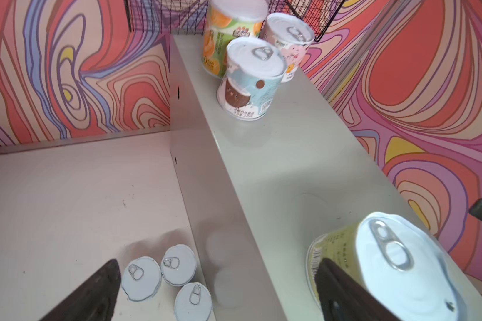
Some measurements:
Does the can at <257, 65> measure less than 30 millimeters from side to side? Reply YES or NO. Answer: NO
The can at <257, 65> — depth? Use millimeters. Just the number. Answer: 224
